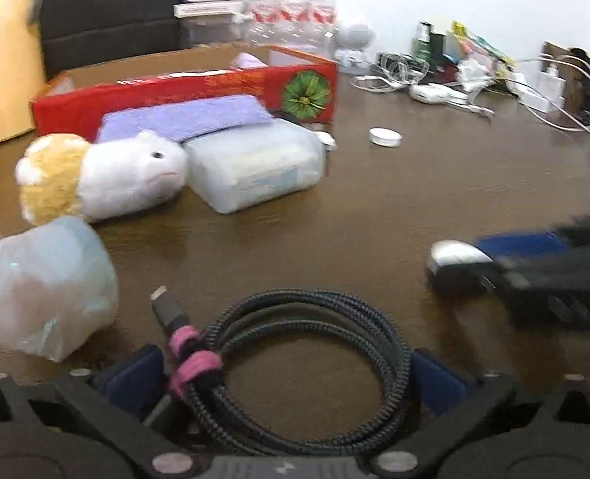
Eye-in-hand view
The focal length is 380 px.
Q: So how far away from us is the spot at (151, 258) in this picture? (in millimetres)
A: 209 millimetres.
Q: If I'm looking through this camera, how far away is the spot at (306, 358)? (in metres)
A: 0.156 metres.
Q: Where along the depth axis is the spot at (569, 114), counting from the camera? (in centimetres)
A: 68.5 centimetres.
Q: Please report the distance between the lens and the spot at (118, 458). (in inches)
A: 2.2 inches.
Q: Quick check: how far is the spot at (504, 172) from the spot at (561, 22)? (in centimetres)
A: 107.8 centimetres.
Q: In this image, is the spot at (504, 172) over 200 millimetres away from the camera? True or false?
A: True.
